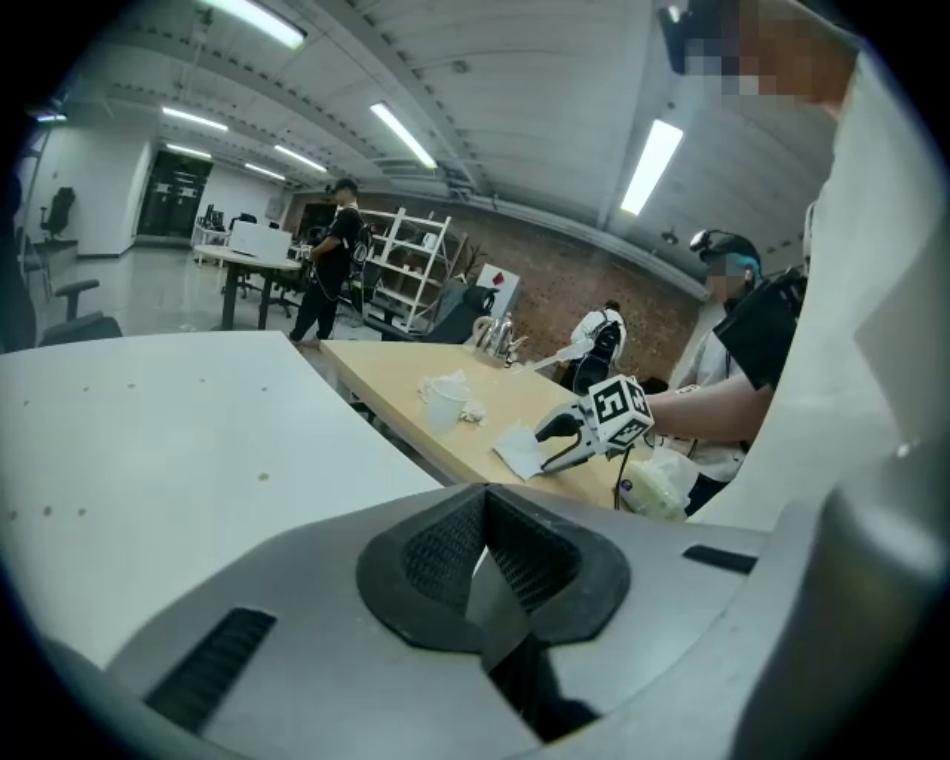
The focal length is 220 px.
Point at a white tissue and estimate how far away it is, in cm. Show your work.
Location: (515, 447)
Endpoints: (506, 432), (539, 472)
Size in pixels = √((539 - 506)² + (472 - 432)²) = 52 px
Real size ≈ 9.4 cm
Depth = focal length × real size / size in pixels = 220 × 9.4 / 52 = 39.8 cm
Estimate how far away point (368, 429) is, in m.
0.291
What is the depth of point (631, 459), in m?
0.587
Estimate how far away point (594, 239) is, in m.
2.718
